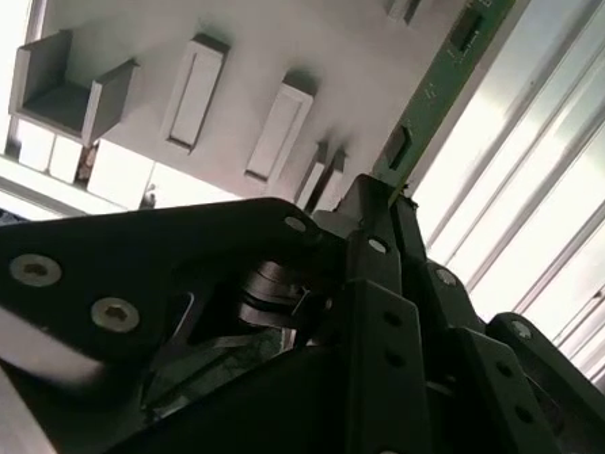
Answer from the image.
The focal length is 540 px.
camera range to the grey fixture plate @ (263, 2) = 25.8 cm
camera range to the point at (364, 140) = 28.6 cm
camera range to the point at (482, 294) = 33.7 cm
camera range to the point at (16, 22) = 28.3 cm
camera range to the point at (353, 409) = 6.8 cm
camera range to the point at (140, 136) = 29.8 cm
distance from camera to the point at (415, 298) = 11.9 cm
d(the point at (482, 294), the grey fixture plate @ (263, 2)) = 21.6 cm
